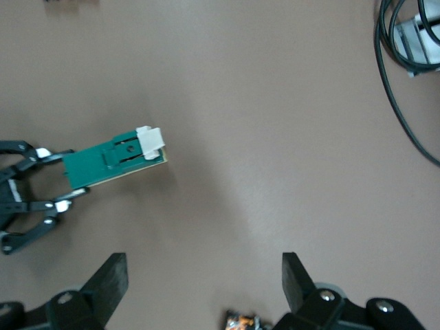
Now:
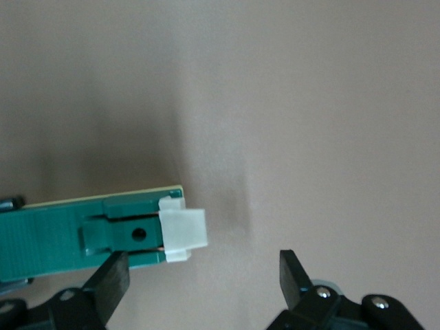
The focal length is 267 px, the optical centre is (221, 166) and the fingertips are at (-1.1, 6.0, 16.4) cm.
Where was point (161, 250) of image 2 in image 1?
[143, 155]
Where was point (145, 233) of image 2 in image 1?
[133, 147]
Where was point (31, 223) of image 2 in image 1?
[80, 157]
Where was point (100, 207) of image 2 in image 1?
[111, 142]
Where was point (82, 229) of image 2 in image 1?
[104, 156]
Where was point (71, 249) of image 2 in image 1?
[101, 167]
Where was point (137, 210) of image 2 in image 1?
[127, 136]
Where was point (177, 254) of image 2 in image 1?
[149, 153]
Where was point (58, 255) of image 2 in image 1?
[95, 171]
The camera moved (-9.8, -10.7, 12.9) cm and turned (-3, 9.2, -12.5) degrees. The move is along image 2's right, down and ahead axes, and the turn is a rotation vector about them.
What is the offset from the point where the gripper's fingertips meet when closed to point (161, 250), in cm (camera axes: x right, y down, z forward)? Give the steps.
Same point in image 1: (143, 155)
Lens distortion: small
With the camera's turn undone = (143, 155) rotated by (3, -9.2, 12.5) degrees = (100, 117)
Shift in y = 117 - 250 = -133 px
Pixels from centre = 117 - 166 = -49 px
Depth = (focal length * move down - pixels from centre * move ahead) / shift = (267 * (-10.7) - (-49) * 12.9) / (-133) = (-2856.9 - (-632.1)) / (-133) = -2224.8 / (-133) = 16.7 cm
Right of the camera = (x - centre x) * depth / focal length = (161 - 221) * 16.7 / 267 = -3.8 cm
Down from the camera = (y - centre y) * depth / focal length = (250 - 166) * 16.7 / 267 = 5.3 cm
Offset = (right, down, depth) - fingertips = (-3.8, 5.3, 16.7) - (-1.1, 6.0, 16.4) = (-2.7, -0.7, 0.3) cm
Between the fingers? maybe
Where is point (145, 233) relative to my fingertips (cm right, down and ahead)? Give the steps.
Same point in image 1: (133, 147)
Lens distortion: small
With the camera's turn undone = (133, 147) rotated by (3, -9.2, 12.5) degrees = (90, 106)
Shift in y = 106 - 233 = -127 px
Pixels from centre = 106 - 166 = -60 px
Depth = (focal length * move down - pixels from centre * move ahead) / shift = (267 * (-10.7) - (-60) * 12.9) / (-127) = (-2856.9 - (-774)) / (-127) = -2082.9 / (-127) = 16.4 cm
Right of the camera = (x - centre x) * depth / focal length = (145 - 221) * 16.4 / 267 = -4.7 cm
Down from the camera = (y - centre y) * depth / focal length = (233 - 166) * 16.4 / 267 = 4.1 cm
Offset = (right, down, depth) - fingertips = (-4.7, 4.1, 16.4) - (-1.1, 6.0, 16.4) = (-3.6, -1.9, 0.0) cm
Between the fingers? no
